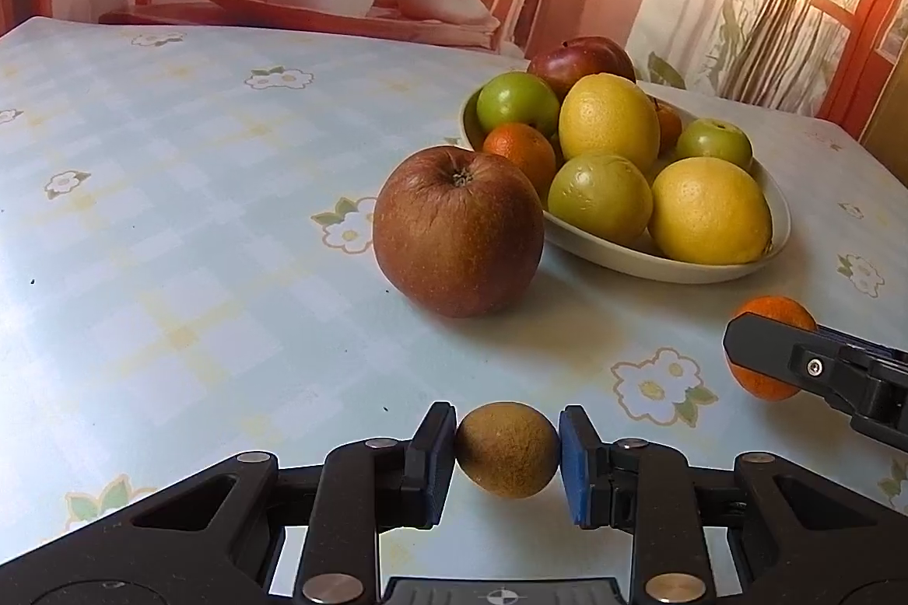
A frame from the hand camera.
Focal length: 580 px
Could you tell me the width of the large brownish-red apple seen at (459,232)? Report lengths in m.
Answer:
It's about 0.063 m across.
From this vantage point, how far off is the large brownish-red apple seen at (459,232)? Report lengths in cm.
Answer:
I'd say 19.6 cm.
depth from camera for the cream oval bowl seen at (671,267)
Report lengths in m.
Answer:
Depth: 0.244 m.
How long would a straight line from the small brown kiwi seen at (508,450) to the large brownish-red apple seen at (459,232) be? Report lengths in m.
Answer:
About 0.085 m, straight-line.
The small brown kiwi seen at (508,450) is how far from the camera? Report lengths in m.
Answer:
0.134 m, roughly.
